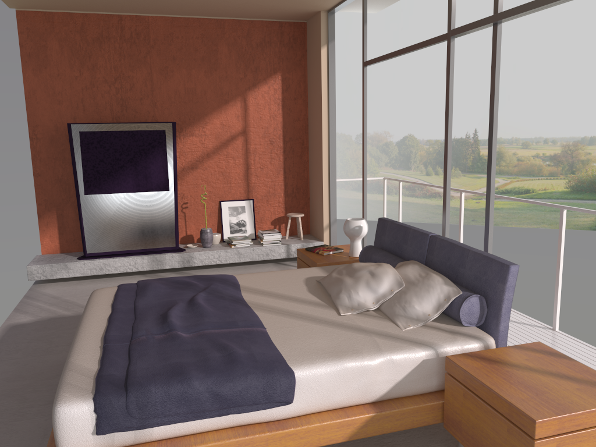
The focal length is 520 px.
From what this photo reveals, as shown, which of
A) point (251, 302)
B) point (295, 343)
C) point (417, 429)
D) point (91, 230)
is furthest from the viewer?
point (91, 230)

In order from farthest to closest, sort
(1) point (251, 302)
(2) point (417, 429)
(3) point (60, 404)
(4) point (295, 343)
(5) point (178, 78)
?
1. (5) point (178, 78)
2. (1) point (251, 302)
3. (2) point (417, 429)
4. (4) point (295, 343)
5. (3) point (60, 404)

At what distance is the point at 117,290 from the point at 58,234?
124 inches

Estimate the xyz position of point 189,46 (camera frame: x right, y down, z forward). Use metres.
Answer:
(-1.37, -2.22, 6.50)

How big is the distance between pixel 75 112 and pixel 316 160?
120 inches

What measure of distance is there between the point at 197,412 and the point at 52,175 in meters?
4.92

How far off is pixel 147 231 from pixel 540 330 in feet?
14.4

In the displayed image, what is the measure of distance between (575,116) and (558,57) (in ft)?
7.72

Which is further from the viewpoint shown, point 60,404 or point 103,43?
point 103,43

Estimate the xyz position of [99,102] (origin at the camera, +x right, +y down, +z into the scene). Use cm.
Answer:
(-243, -148, 631)

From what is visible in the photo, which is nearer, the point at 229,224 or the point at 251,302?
the point at 251,302

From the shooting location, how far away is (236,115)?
6.80 metres

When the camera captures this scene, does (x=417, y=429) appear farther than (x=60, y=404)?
Yes

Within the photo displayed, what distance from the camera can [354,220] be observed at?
458 centimetres

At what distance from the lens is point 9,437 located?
2.93m

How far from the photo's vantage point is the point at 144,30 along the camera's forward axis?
6.32m

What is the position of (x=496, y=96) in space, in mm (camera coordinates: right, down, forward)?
(1361, -871, 3535)

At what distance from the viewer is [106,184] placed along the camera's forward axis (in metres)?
6.07

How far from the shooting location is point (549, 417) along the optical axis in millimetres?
1997

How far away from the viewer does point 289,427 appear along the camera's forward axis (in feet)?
7.97

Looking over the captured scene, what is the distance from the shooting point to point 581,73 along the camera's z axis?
19.9m

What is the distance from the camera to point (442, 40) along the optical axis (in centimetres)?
409

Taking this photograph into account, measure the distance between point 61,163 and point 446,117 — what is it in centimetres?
463
